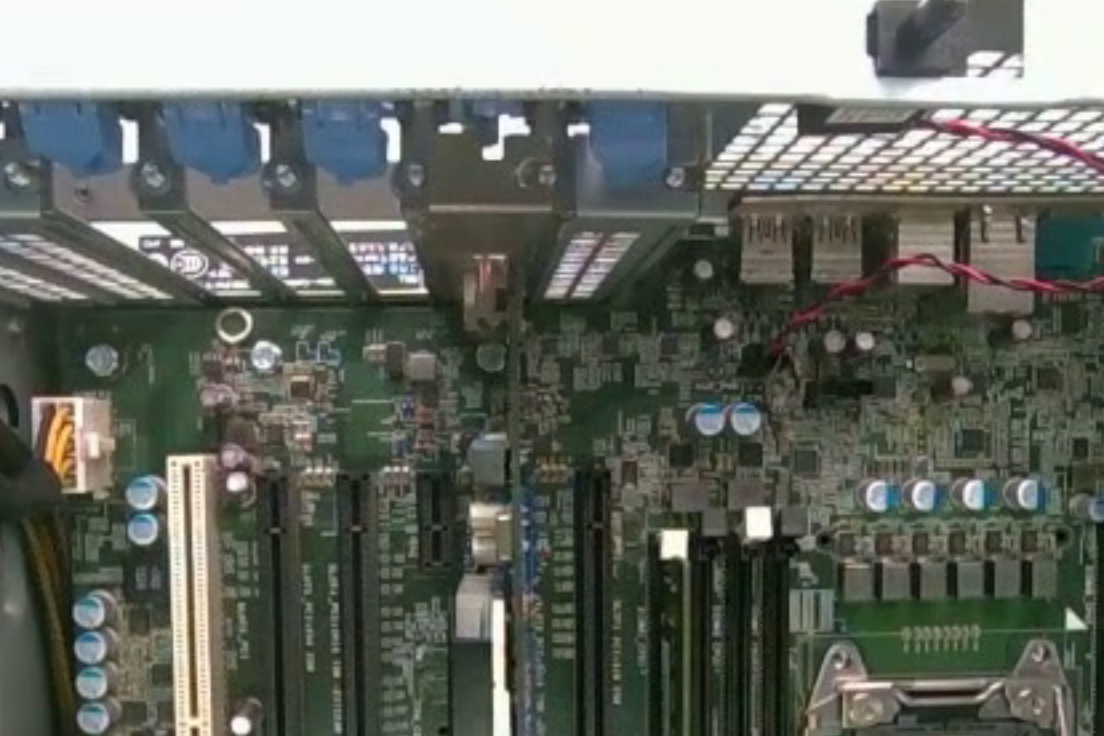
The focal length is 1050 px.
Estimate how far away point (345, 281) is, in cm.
24.0
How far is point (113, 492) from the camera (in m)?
0.270
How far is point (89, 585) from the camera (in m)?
0.272
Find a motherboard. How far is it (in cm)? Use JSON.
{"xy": [574, 518], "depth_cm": 27.3}
